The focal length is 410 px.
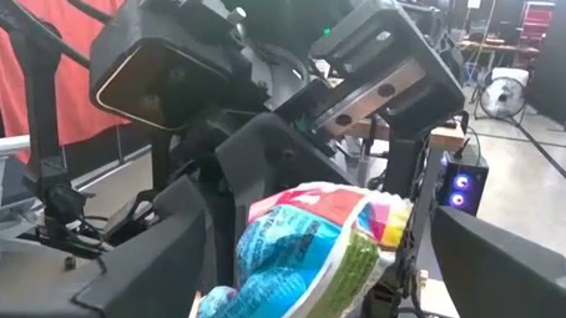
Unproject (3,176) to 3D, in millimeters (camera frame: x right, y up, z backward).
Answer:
(-1133, -71, -1617)

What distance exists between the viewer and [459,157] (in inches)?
104.63

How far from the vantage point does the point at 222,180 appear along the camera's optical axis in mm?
178

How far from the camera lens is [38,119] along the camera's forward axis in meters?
0.68

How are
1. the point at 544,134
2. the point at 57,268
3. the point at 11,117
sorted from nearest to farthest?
the point at 57,268 → the point at 11,117 → the point at 544,134

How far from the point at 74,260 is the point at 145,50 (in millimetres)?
2180

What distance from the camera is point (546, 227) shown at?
2.87 metres

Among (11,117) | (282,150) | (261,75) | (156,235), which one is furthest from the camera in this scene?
(11,117)

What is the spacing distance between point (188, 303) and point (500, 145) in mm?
5281

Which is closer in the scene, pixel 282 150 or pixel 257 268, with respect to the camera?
pixel 257 268

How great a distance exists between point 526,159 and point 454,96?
486.8 centimetres

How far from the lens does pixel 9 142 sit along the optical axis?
62.23 inches

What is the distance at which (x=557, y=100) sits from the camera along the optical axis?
5.41 meters

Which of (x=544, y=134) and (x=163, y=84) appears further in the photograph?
(x=544, y=134)

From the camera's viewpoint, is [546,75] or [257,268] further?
[546,75]

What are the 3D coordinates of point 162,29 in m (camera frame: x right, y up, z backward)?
(-0.048, 0.052, -0.160)

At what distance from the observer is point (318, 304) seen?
87 millimetres

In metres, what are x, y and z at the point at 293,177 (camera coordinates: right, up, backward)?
(0.004, -0.008, -0.166)

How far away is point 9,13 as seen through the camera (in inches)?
23.69

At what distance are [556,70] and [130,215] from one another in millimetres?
6445

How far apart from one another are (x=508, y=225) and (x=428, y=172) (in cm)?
277.9

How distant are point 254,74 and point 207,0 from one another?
0.04 metres

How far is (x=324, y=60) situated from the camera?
160 mm
